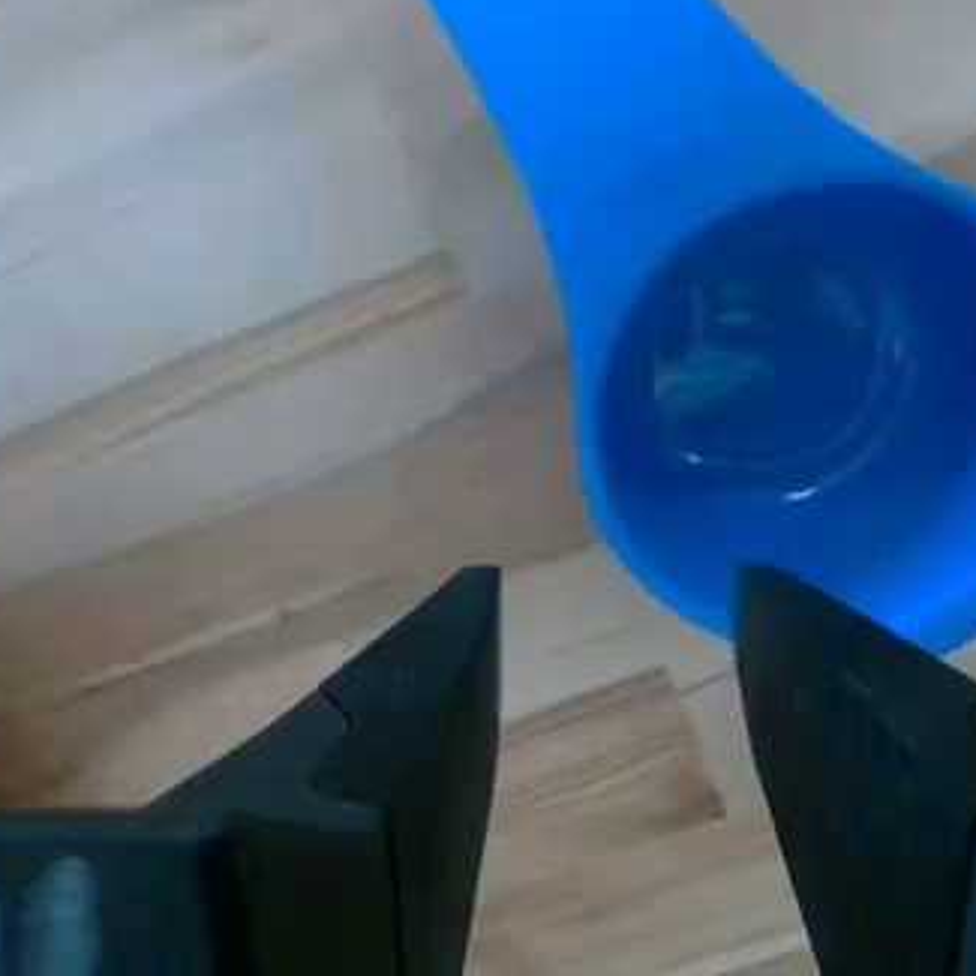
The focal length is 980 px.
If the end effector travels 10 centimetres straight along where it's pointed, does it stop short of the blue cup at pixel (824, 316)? nope
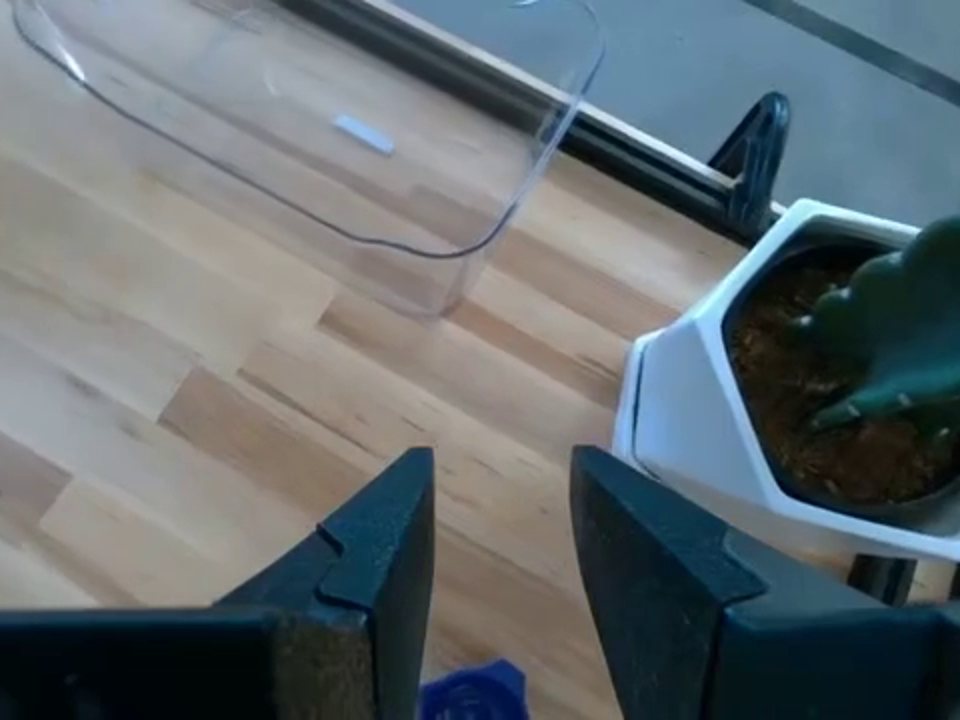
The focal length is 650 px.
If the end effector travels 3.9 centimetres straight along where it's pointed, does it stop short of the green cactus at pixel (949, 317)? yep
